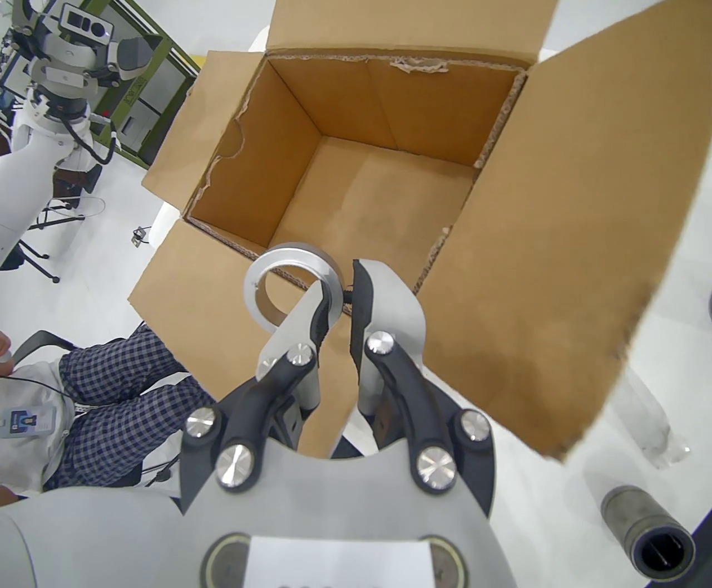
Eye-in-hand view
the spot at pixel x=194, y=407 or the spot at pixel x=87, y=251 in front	the spot at pixel x=194, y=407
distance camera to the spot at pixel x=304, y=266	128 millimetres
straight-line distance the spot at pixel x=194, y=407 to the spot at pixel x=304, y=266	747 millimetres
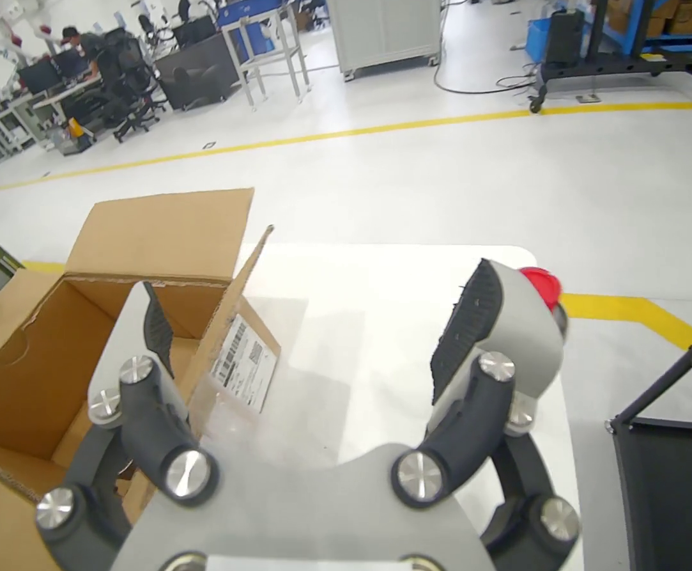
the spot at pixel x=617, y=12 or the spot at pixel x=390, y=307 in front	the spot at pixel x=390, y=307
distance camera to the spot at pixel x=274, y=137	2573 millimetres
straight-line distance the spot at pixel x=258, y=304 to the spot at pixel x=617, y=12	3100 millimetres
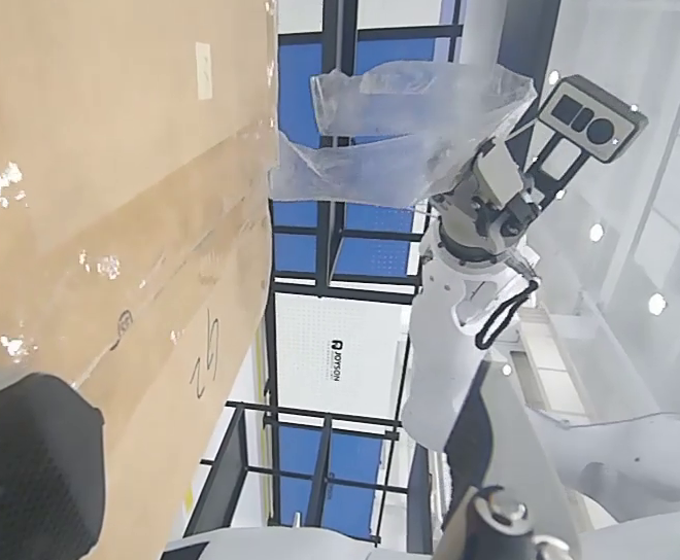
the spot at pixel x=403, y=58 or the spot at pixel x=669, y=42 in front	the spot at pixel x=403, y=58
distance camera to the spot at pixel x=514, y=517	81 millimetres
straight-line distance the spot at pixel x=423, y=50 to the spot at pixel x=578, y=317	3280 millimetres
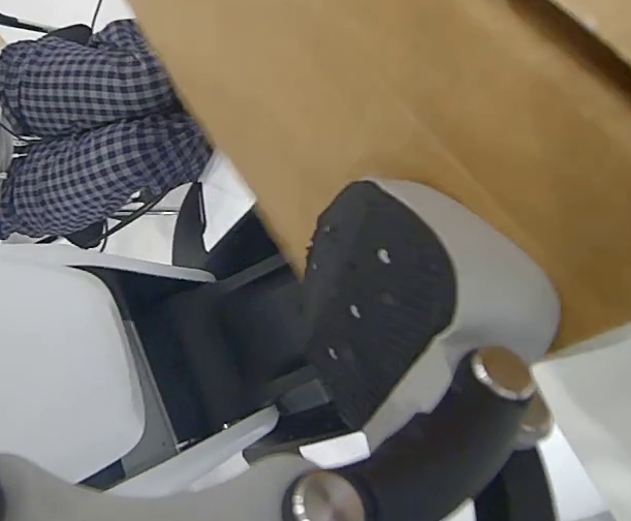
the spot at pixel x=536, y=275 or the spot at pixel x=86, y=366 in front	the spot at pixel x=536, y=275
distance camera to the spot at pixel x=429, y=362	85 millimetres
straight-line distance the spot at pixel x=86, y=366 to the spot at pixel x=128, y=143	473 millimetres
